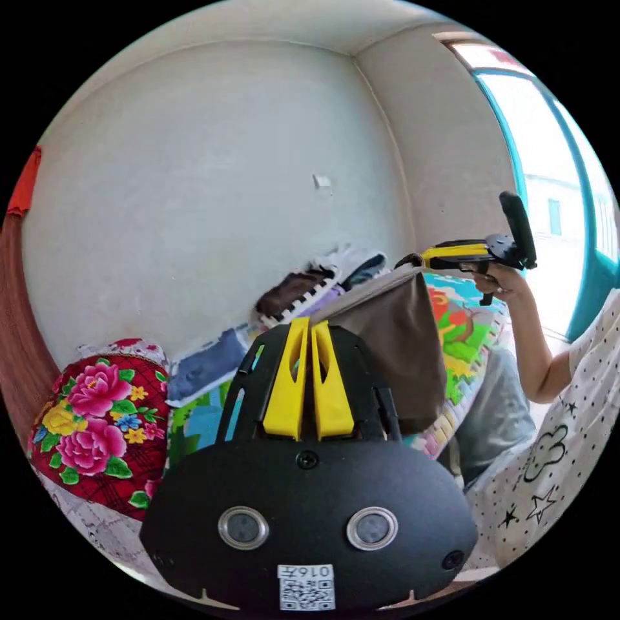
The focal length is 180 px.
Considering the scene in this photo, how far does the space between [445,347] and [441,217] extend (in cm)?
163.9

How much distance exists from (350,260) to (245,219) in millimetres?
691

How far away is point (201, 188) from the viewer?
77.2cm

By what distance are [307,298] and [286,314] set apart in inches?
5.58

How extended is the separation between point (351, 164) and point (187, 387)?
1879mm

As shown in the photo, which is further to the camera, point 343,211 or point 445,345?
point 343,211

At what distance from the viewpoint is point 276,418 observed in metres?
0.063

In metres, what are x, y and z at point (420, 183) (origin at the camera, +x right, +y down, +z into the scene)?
(1.118, -1.377, 1.400)

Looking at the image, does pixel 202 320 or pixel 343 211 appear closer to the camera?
pixel 202 320

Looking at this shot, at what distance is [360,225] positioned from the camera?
1.394 m

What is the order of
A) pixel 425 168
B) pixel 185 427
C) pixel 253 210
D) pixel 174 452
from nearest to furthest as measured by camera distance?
1. pixel 174 452
2. pixel 185 427
3. pixel 253 210
4. pixel 425 168

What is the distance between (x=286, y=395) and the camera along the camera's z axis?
72 millimetres

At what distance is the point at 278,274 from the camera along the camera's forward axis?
1.179m

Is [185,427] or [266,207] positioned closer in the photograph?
[185,427]

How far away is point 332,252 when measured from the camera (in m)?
1.336

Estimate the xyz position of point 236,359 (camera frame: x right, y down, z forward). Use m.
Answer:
(-0.330, 0.186, 0.740)

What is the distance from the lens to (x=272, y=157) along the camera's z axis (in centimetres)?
90.6

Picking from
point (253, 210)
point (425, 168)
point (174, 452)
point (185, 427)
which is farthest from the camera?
point (425, 168)

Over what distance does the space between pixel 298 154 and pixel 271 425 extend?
4.879 ft

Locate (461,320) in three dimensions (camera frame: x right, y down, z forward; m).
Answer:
(0.601, 0.017, 0.591)

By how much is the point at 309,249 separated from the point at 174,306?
0.959m

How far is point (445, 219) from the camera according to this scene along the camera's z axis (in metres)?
1.367

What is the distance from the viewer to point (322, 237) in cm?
126.3
